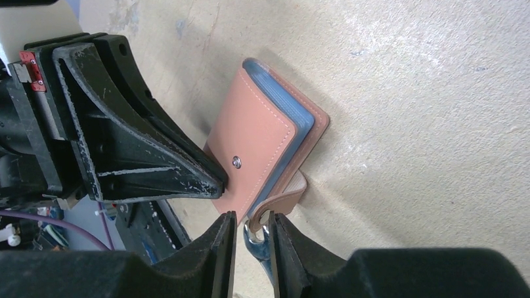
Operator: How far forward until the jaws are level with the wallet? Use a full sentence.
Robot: In the pointing direction, the distance still to close between the jaws and the wallet is 4.9 centimeters.
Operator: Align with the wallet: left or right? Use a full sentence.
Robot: The side of the gripper that the wallet is on is the right.
